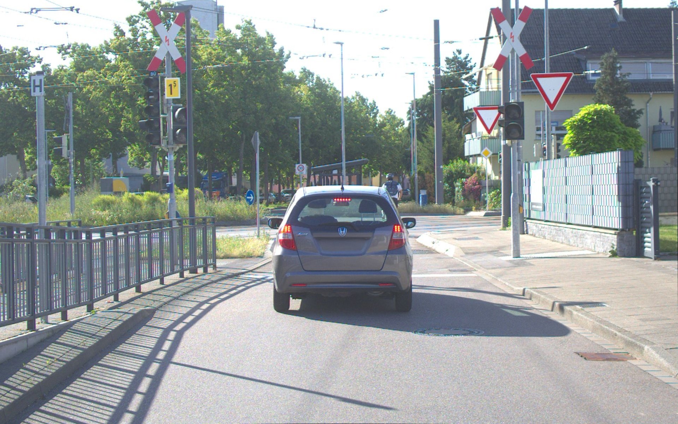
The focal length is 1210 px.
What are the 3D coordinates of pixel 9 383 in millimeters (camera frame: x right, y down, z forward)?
(-2345, 1250, 8666)

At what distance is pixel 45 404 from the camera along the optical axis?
27.9ft

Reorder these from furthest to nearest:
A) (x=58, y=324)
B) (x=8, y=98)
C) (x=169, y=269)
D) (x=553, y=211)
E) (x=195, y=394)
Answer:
1. (x=8, y=98)
2. (x=553, y=211)
3. (x=169, y=269)
4. (x=58, y=324)
5. (x=195, y=394)

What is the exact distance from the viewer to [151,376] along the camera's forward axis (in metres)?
9.81

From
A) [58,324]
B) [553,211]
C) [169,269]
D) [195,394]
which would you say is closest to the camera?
[195,394]

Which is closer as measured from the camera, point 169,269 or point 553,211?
point 169,269

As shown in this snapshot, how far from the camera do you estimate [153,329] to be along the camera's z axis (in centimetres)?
1287

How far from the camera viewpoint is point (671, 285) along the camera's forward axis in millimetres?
16133

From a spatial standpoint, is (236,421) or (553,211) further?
(553,211)

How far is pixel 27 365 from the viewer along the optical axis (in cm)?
962

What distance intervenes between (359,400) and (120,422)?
1792 mm

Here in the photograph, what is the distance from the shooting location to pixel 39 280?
1109 centimetres

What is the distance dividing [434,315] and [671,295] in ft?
9.83

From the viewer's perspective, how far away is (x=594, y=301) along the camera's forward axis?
14806 mm

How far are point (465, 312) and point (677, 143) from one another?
53.8m

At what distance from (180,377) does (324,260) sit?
163 inches

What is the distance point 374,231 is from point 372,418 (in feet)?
18.8

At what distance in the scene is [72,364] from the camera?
967 centimetres

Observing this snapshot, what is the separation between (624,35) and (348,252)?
5988 centimetres

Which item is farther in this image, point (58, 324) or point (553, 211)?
point (553, 211)

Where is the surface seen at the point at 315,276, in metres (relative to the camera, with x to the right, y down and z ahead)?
(-0.24, 0.77, 13.62)

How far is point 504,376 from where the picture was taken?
32.5 feet

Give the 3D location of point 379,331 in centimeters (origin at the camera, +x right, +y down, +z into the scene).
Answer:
(46, 133, 1300)
